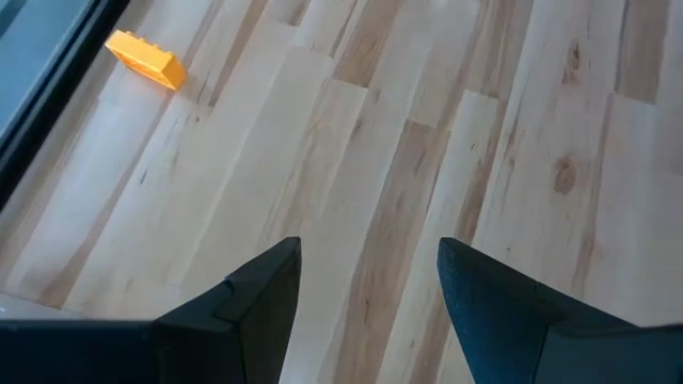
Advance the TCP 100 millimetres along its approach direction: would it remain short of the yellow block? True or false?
true
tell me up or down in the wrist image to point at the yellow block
up
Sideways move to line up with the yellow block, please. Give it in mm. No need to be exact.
left 194 millimetres
